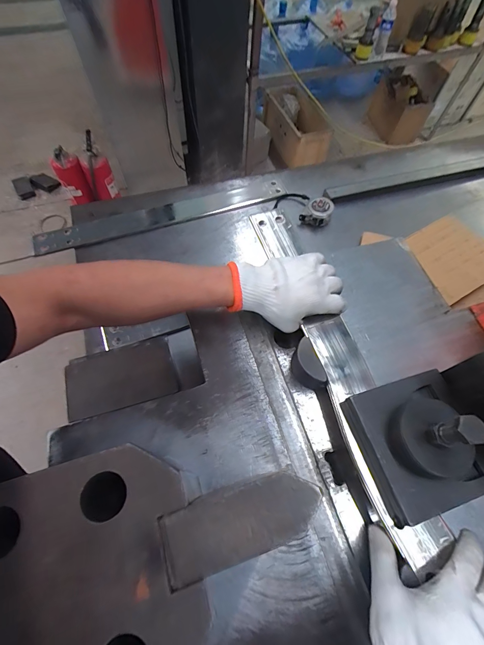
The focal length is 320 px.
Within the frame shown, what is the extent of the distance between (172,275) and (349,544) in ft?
1.139

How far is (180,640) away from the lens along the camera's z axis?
0.173 meters

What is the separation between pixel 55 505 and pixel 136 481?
0.049 meters

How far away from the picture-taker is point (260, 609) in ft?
0.997

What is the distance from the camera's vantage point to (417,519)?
29.9 cm

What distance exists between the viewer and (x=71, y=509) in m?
0.198

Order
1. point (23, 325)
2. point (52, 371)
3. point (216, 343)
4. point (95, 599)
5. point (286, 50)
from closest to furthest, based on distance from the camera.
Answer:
point (95, 599)
point (23, 325)
point (216, 343)
point (52, 371)
point (286, 50)

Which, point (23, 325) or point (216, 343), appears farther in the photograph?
point (216, 343)

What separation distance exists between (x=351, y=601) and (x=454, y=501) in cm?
14.3

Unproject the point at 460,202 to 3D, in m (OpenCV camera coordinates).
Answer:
(0.548, -0.301, 0.790)

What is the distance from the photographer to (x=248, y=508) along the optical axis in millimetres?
207

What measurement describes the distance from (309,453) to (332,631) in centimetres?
15.6

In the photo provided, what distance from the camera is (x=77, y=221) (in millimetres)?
705

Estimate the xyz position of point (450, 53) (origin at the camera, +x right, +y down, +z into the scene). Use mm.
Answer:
(1202, -1552, 1820)

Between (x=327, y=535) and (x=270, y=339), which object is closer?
(x=327, y=535)

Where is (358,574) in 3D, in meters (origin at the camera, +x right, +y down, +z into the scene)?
(0.120, 0.259, 0.324)

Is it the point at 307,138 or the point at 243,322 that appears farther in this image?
the point at 307,138

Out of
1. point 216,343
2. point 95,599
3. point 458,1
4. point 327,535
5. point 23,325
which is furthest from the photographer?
point 458,1

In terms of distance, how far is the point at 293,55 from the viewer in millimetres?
2104

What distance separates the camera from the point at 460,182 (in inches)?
32.19

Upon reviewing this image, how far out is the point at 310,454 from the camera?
0.371 m

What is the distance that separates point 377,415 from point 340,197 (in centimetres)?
57.0

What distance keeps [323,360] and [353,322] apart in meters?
0.093
